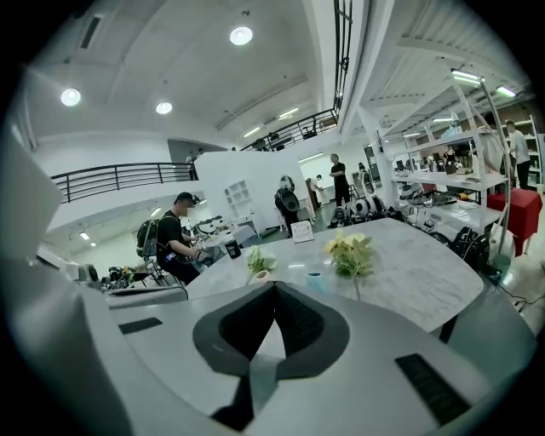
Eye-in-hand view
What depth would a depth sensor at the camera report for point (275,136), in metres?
4.69 m
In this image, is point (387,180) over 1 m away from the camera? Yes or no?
Yes
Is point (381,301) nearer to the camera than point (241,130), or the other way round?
Point (381,301)
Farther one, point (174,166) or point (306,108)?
Point (306,108)
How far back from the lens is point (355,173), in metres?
4.25 m
